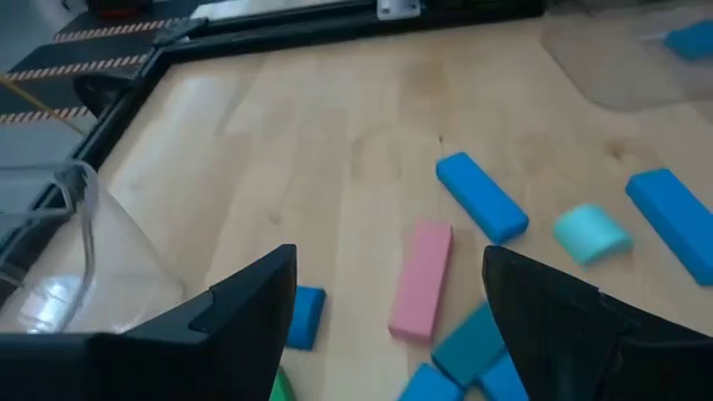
[request] camera distance: the point at column 413, row 358 less than the point at column 345, row 64? True or false?
[reply] True
[request] Compare the depth of the point at column 236, row 335 and the point at column 360, row 338; which is closer to the camera?
[reply] Should be the point at column 236, row 335.
[request] If I drew a straight line from the point at column 345, row 64 to the point at column 611, row 350, how long would it be? Use cm.
[reply] The distance is about 39.6 centimetres.
[request] Is the point at column 33, row 35 nearer the camera than the point at column 23, row 211, or is it the reverse?
[reply] The point at column 23, row 211 is in front.
[request] Camera-to-point at column 611, row 350 range? Use cm.
[reply] Estimated at 6.1 centimetres.
[request] what's the real distance the point at column 360, row 338 to the point at column 413, row 358
Use cm.
[reply] Estimated: 3.3 centimetres.
[request] Find the distance between the point at column 33, row 35 and the point at column 236, row 335. Use cm.
[reply] They're about 412.4 centimetres apart.
